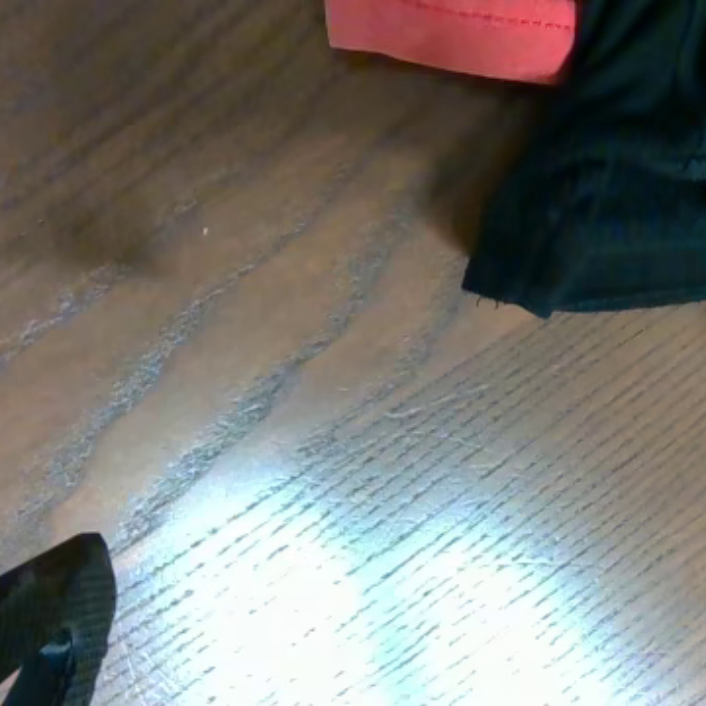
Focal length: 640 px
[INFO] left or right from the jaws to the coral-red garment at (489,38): right
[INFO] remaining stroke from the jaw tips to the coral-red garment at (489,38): 3.3 in
